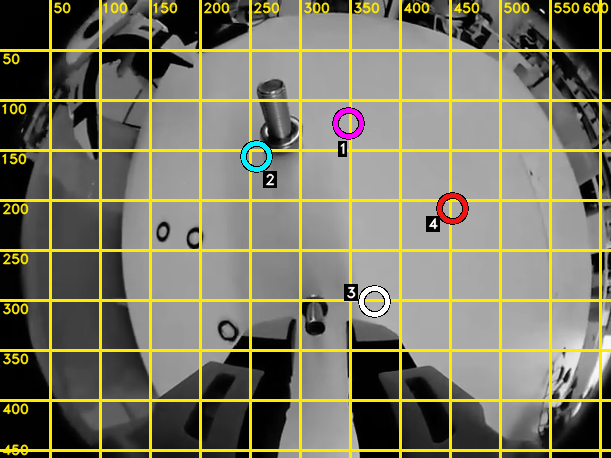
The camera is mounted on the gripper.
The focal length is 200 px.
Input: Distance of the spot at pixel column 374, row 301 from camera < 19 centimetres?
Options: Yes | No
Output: Yes
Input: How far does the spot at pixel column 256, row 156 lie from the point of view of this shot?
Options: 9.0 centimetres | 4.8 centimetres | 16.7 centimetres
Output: 16.7 centimetres
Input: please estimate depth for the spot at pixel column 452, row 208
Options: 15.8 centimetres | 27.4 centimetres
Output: 15.8 centimetres
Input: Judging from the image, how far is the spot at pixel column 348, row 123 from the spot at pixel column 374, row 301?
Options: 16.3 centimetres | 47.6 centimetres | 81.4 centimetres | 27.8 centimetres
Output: 16.3 centimetres
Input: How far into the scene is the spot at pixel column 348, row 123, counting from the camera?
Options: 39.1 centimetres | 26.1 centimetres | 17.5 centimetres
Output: 17.5 centimetres
